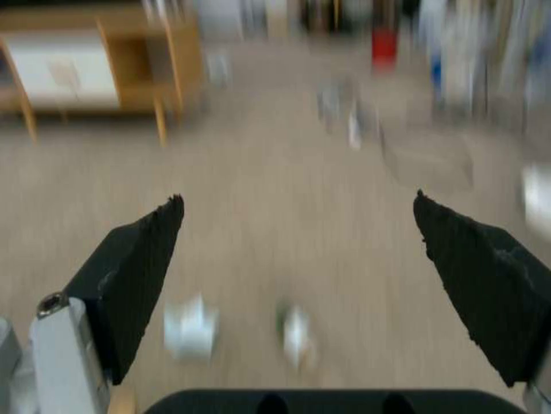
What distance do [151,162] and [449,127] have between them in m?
1.043

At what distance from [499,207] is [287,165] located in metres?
0.599

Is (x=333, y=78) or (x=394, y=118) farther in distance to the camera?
(x=333, y=78)

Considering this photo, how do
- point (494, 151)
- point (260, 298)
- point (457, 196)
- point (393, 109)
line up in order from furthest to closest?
point (393, 109), point (494, 151), point (457, 196), point (260, 298)

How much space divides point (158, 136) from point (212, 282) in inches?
24.18

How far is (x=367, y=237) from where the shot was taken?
2.299 feet

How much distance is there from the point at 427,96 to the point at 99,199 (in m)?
1.255

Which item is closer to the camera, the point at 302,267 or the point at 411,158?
the point at 302,267

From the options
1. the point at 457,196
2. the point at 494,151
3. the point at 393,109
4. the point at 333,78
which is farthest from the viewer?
the point at 333,78

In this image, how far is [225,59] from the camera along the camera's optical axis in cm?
158.5

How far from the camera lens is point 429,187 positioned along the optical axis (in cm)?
80.3

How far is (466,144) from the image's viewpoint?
0.916m

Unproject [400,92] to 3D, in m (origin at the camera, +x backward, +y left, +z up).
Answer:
(-1.194, -0.531, 0.361)

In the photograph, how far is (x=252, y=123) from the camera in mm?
1084

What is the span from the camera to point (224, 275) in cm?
66.2

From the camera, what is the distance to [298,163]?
2.959 feet

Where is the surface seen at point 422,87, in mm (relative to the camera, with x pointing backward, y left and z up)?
(-1221, -636, 386)

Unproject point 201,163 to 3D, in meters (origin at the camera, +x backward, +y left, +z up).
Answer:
(-0.932, 0.251, 0.104)

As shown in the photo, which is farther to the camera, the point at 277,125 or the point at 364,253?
the point at 277,125

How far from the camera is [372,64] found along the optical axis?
1469mm

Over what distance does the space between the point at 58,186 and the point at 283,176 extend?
776mm

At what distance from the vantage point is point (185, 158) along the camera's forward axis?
95.7 cm

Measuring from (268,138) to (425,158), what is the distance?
1.712ft
